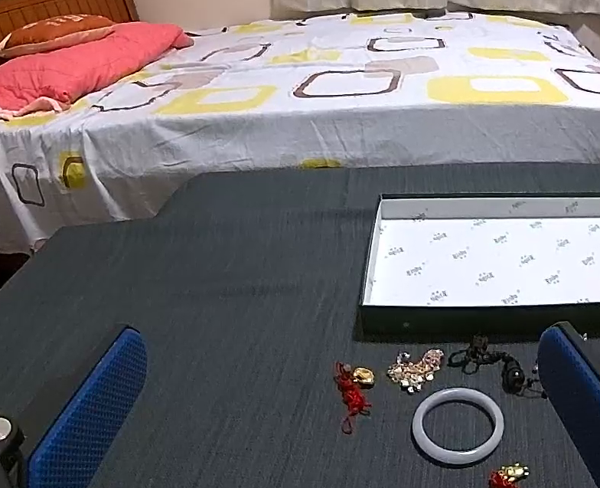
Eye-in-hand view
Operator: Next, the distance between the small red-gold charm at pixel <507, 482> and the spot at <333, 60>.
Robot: Around 111.7 cm, point to point.
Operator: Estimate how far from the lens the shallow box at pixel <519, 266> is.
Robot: Approximately 47.4 cm.
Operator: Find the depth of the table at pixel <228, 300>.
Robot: 49.9 cm from the camera.
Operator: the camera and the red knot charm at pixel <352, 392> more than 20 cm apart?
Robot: Yep.
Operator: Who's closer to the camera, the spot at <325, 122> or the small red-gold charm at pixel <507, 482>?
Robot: The small red-gold charm at pixel <507, 482>, by the look of it.
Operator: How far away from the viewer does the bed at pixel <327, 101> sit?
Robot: About 84.9 cm from the camera.
